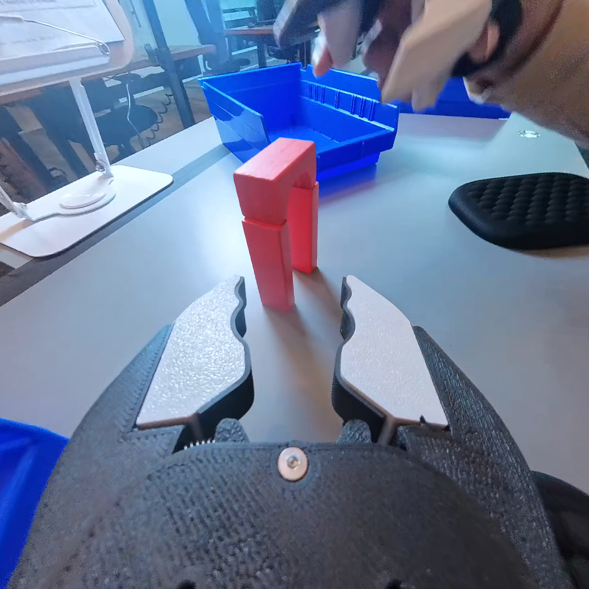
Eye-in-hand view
- Between pixel 456,392 and pixel 316,88, which is further from where the shot was taken?
- The farther one is pixel 316,88.
- Work out how far pixel 452,332 is from the camera's viewpoint. Use centimeters. A rough figure will do.
- Estimated at 21 cm.
- Which object lies further away from the lens, pixel 259,52 or pixel 60,401?
- Pixel 259,52 sits farther back.
- How much is the distance from pixel 456,392 to pixel 284,290, in centimeters? A rough figure will do.
- I get 15 cm.
